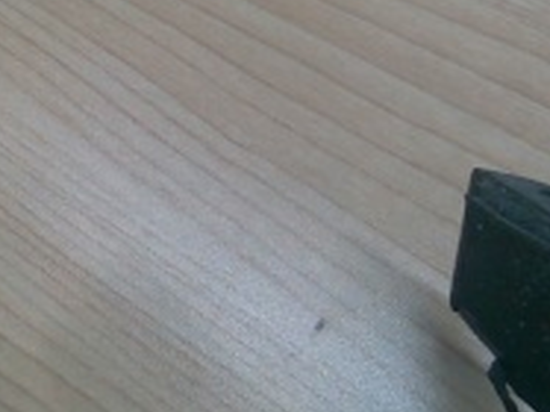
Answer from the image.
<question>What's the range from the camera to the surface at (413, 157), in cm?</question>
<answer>About 13.4cm.</answer>
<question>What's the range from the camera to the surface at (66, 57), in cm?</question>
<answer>About 14.8cm.</answer>
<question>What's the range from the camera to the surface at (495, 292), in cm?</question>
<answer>About 9.0cm.</answer>
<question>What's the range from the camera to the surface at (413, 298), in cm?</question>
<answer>About 11.9cm.</answer>
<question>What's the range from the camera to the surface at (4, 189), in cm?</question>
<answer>About 12.8cm.</answer>
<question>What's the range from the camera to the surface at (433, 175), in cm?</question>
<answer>About 13.2cm.</answer>
